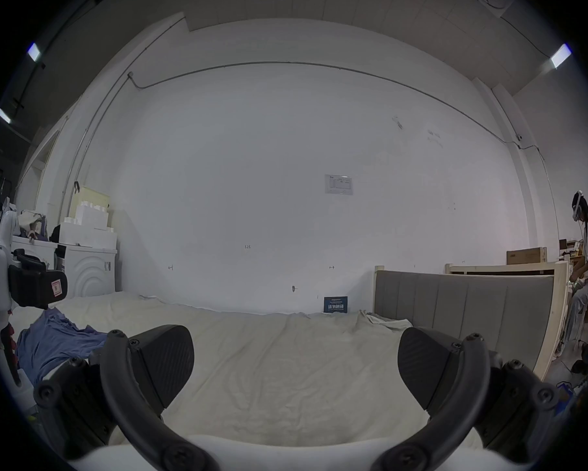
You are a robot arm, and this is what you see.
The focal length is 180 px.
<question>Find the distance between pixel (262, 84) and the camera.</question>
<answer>4.9 ft</answer>
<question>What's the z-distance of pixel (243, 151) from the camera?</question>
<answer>4.6 ft</answer>
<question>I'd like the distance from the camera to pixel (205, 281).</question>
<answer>4.1 ft</answer>
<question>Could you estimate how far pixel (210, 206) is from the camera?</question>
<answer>4.3 ft</answer>
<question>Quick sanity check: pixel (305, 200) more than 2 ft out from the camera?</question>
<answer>yes</answer>
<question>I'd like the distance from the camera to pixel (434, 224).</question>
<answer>4.6 ft</answer>
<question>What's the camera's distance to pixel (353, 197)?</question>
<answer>4.6 ft</answer>
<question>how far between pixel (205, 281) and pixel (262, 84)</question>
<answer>6.5 ft</answer>
